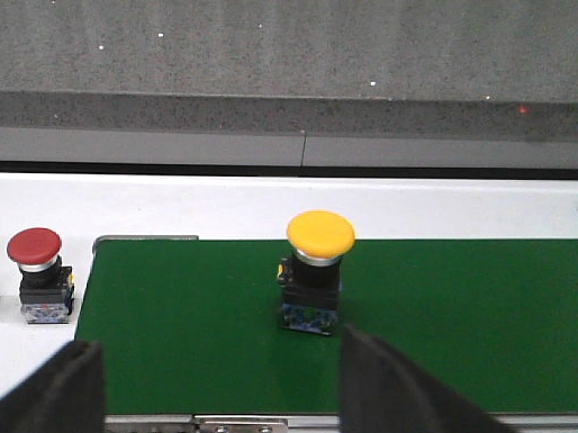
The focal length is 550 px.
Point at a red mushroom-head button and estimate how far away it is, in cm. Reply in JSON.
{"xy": [34, 246], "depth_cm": 40.1}
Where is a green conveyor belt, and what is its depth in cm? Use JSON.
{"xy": [481, 312], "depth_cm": 36.5}
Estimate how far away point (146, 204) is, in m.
0.564
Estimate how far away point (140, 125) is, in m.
0.567
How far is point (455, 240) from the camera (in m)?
0.420
